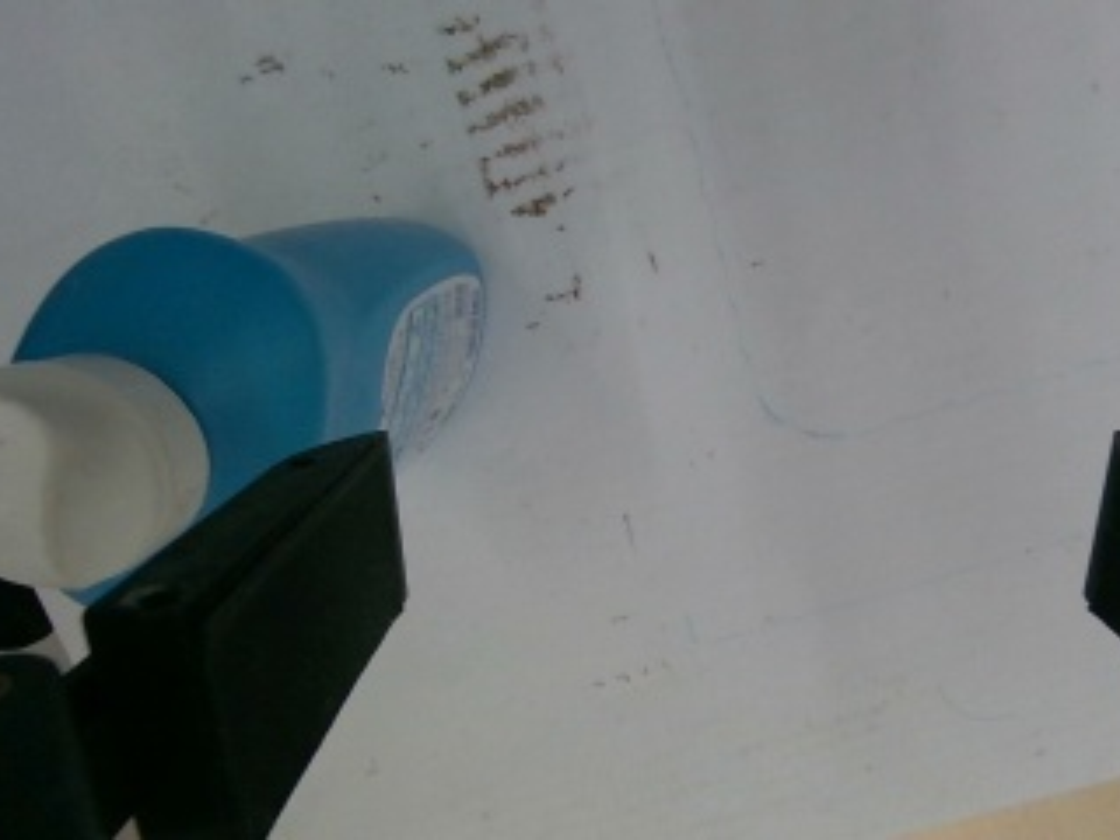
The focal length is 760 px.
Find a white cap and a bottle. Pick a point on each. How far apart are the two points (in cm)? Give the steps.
White cap: pixel (71, 446), depth ≈ 10.4 cm
Bottle: pixel (218, 351), depth ≈ 12.9 cm
Gap in the image plane ≈ 1.6 cm
Depth gap = 12.9 - 10.4 = 2.5 cm
Distance = √(gap in the image plane² + depth gap²) = √(1.6² + 2.5²) = 3.0 cm
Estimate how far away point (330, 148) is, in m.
0.27
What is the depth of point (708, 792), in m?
0.34
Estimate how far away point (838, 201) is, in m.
0.29
